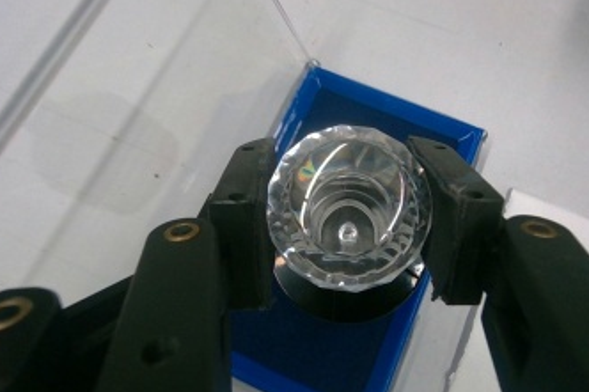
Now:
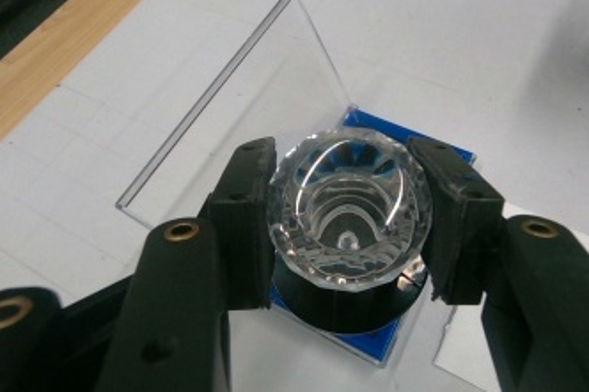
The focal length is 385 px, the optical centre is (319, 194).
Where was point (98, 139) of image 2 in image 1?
out of view
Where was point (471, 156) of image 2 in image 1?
[481, 136]
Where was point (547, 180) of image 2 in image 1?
[577, 160]
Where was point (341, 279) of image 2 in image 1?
moved
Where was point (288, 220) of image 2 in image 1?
moved
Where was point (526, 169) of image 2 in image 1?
[549, 145]
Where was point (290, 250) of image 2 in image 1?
moved
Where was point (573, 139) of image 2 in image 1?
out of view
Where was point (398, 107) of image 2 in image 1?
[376, 59]
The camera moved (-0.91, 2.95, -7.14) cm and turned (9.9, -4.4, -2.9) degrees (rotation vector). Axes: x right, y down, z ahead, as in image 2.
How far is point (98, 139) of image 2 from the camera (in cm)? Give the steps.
Same point in image 1: out of view, so can't triangulate
Depth ≈ 28.1 cm
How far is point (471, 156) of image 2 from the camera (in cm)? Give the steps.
Same point in image 1: (481, 136)
Lens distortion: small
With the camera's turn undone = (481, 136) rotated by (-9.9, 4.4, 2.9) degrees = (516, 211)
Disparity in y = 211 - 156 = 55 px
Pixels from centre = 211 - 194 = 17 px
Depth = (focal length × move down - pixels from centre × move ahead) / disparity = (385 × 2.95 - 17 × (-7.14)) / 55 = (1135.75 - (-121.38)) / 55 = 1257.13 / 55 = 22.9 cm
